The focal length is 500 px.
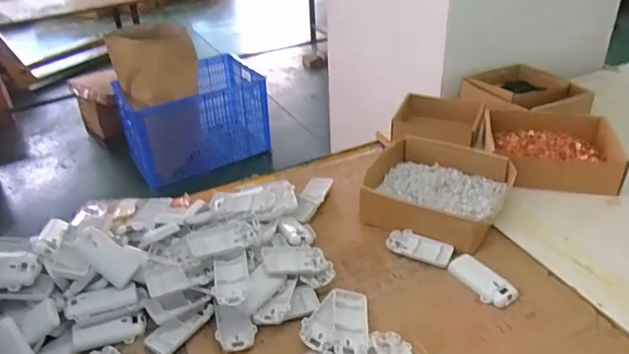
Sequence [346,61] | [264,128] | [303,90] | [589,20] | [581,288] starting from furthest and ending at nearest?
[303,90] > [264,128] > [346,61] > [589,20] > [581,288]

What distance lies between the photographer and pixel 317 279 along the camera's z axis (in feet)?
2.33

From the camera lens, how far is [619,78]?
1202 mm

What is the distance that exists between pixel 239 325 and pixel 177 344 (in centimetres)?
8.3

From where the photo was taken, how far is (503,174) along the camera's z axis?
33.78 inches

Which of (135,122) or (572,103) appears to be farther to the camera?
(135,122)

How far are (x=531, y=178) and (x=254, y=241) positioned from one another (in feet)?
1.64

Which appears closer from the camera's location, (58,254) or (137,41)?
(58,254)

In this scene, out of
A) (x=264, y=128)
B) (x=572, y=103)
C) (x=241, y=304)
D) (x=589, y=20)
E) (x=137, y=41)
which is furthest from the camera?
(x=264, y=128)

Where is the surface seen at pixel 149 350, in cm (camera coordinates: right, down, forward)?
(-21.4, 22.4, 63.3)

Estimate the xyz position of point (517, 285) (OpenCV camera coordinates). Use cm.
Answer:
(27.6, 14.8, 71.0)

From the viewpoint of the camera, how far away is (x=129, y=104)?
78.03 inches

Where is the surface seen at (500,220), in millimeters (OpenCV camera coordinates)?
(285, 67, 797)

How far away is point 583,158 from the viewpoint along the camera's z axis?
0.90 metres

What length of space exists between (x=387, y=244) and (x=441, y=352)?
0.19 meters

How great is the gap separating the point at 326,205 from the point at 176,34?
1417 millimetres

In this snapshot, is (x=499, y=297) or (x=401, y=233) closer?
(x=499, y=297)

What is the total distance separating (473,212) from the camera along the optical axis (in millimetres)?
799

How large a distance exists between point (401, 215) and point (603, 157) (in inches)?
15.72

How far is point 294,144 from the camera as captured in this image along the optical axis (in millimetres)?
2559

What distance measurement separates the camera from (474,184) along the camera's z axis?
0.87 meters

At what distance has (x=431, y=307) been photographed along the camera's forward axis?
68.3cm

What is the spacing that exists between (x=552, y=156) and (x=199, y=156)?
5.136 feet
